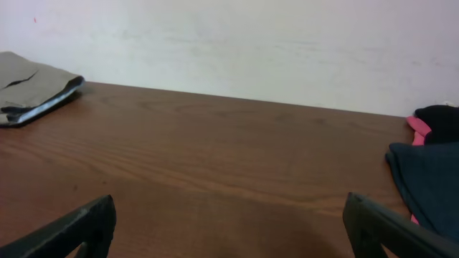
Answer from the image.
[request] right shift needed to reach the navy garment at <424, 165>? Answer yes or no.
[reply] yes
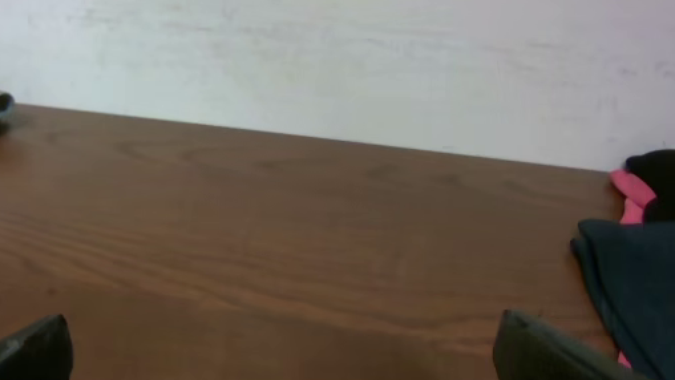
[request] right shift needed to reach the navy garment at <642, 259>? Answer yes or no.
[reply] yes
